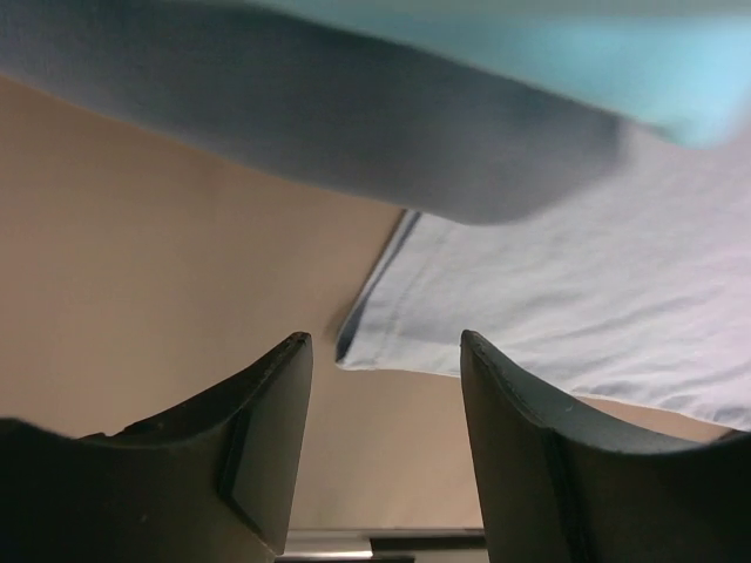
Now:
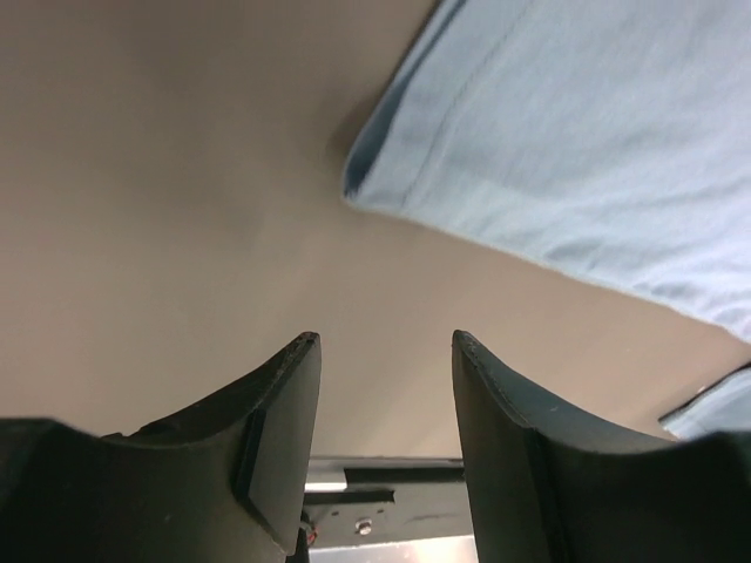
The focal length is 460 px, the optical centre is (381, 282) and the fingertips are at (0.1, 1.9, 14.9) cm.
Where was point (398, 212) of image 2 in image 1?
[371, 369]
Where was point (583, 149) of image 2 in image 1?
[498, 313]
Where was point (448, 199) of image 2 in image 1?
[405, 356]
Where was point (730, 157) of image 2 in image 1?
[616, 302]
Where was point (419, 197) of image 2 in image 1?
[385, 357]
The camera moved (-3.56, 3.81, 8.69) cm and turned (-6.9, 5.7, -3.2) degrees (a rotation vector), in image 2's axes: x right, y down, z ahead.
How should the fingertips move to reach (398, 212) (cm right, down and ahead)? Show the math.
In image 1: (371, 369)
Lens distortion: small
Corrected for the turn = (371, 369) rotated by (6.9, -5.7, 3.2) degrees = (322, 311)
Shift in y = 311 - 212 = 99 px
Pixels from centre = 311 - 282 = 29 px
Depth = (focal length × move down - pixels from centre × move ahead) / shift = (460 × 3.81 - 29 × 8.69) / 99 = (1752.6 - 252.01) / 99 = 1500.59 / 99 = 15.2 cm
Right of the camera = (x - centre x) × depth / focal length = (398 - 381) × 15.2 / 460 = 0.6 cm
Down from the camera = (y - centre y) × depth / focal length = (212 - 282) × 15.2 / 460 = -2.3 cm
From the fingertips = (right, down, depth) - fingertips = (0.6, -2.3, 15.2) - (0.1, 1.9, 14.9) = (0.5, -4.2, 0.3) cm
Between the fingers? no
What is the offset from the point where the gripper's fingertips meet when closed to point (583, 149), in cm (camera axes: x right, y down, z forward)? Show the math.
In image 1: (498, 313)
Lens distortion: small
Corrected for the turn = (498, 313) rotated by (6.9, -5.7, 3.2) degrees = (450, 263)
Shift in x = 450 - 583 = -133 px
Pixels from centre = 450 - 381 = 69 px
Depth = (focal length × move right - pixels from centre × move ahead) / shift = (460 × (-3.56) - 69 × 8.69) / (-133) = (-1637.6 - 599.61) / (-133) = -2237.21 / (-133) = 16.8 cm
Right of the camera = (x - centre x) × depth / focal length = (583 - 381) × 16.8 / 460 = 7.4 cm
Down from the camera = (y - centre y) × depth / focal length = (149 - 282) × 16.8 / 460 = -4.9 cm
From the fingertips = (right, down, depth) - fingertips = (7.4, -4.9, 16.8) - (0.1, 1.9, 14.9) = (7.3, -6.8, 1.9) cm
Between the fingers? no
